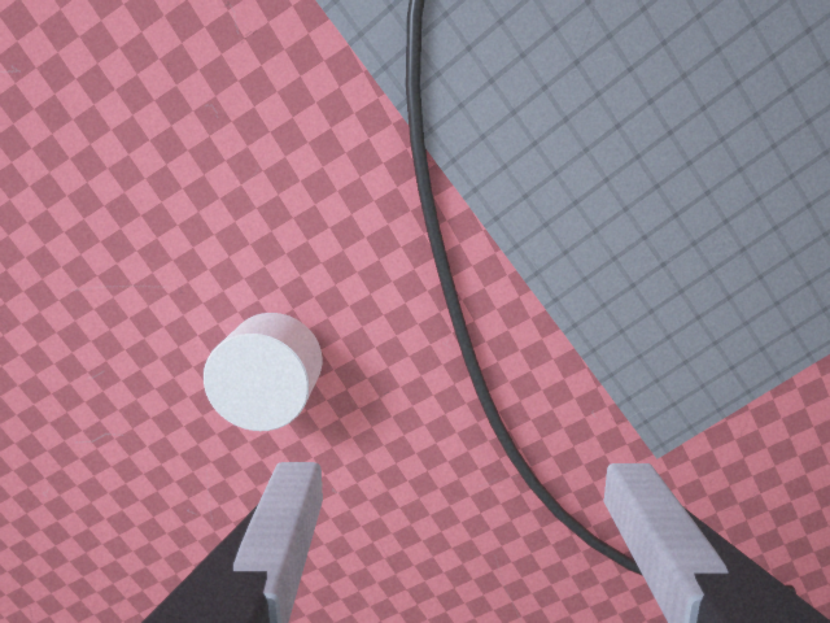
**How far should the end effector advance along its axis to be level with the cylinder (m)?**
About 0.091 meters.

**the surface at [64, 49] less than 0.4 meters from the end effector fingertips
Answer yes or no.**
Yes.

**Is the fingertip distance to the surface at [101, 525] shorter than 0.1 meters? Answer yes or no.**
No.

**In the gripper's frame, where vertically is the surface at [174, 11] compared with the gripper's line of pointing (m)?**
0.124 meters up.

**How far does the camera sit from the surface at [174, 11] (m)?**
About 0.206 meters.

